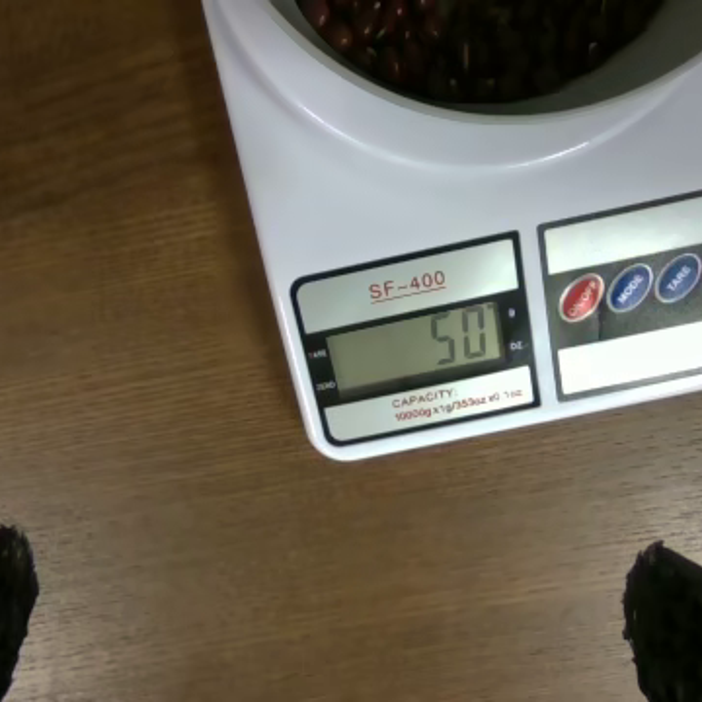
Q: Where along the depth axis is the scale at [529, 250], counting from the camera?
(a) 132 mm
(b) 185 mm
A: (b)
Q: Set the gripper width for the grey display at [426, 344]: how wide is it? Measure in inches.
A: 0.7 in.
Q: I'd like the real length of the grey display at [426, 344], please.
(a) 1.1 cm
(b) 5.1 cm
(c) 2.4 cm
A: (b)
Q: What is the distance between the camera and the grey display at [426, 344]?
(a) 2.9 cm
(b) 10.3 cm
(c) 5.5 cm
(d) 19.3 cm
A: (d)
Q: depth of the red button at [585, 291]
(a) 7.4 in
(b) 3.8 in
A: (a)
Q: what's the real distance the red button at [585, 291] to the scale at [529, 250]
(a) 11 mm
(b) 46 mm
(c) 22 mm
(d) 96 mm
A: (c)
